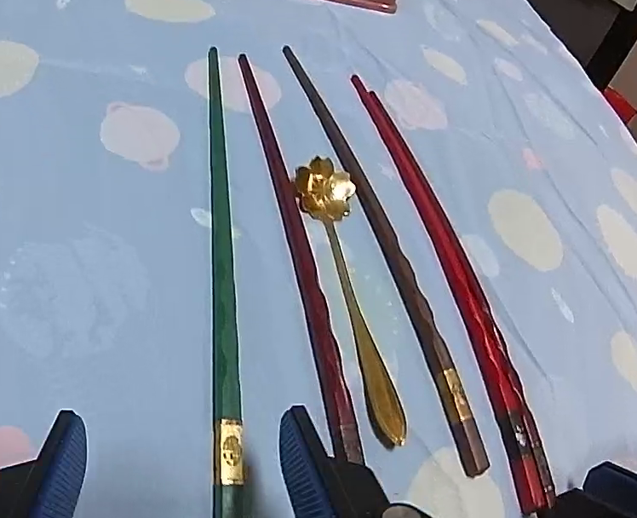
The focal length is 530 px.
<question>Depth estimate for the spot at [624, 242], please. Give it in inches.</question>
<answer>Approximately 12 in</answer>
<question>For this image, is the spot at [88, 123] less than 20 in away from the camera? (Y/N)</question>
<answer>Y</answer>
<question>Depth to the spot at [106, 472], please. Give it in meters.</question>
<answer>Approximately 0.13 m</answer>
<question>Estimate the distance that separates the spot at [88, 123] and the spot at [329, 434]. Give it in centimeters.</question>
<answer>Approximately 16 cm</answer>
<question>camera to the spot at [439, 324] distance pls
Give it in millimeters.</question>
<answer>Approximately 204 mm</answer>
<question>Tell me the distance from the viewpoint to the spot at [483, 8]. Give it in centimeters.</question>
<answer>Approximately 49 cm</answer>
